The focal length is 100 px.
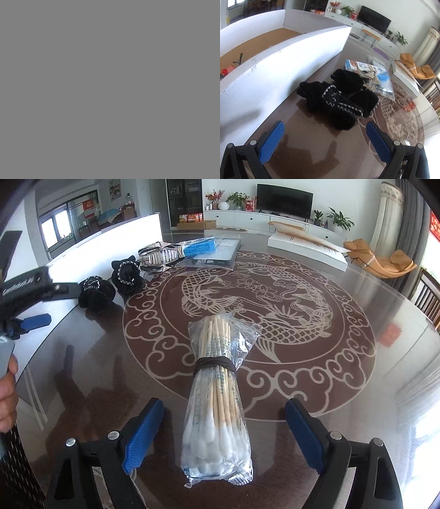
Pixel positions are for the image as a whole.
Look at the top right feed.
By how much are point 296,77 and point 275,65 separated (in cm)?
6.3

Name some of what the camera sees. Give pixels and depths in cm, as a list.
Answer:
- tall white box wall (271, 72): 8.7 cm

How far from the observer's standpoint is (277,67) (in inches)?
3.67

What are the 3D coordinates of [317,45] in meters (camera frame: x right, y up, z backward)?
(-0.019, 0.073, -0.148)

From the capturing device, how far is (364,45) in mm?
467

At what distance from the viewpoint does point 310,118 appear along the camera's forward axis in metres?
0.151

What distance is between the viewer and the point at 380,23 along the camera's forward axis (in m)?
1.962

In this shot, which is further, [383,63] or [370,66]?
[383,63]

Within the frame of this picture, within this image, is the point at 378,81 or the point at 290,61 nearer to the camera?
the point at 290,61

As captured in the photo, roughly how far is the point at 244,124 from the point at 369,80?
23.1cm

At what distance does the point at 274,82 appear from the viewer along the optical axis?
0.339ft

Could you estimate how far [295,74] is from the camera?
0.143 m

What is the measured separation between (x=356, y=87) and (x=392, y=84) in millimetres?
234

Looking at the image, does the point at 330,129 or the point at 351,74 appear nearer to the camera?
the point at 330,129

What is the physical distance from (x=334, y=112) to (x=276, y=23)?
16.48 inches

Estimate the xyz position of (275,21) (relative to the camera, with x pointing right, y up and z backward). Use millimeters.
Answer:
(-216, 287, -287)

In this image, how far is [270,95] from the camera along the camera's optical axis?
10.9 cm

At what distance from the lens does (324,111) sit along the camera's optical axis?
16.7 cm
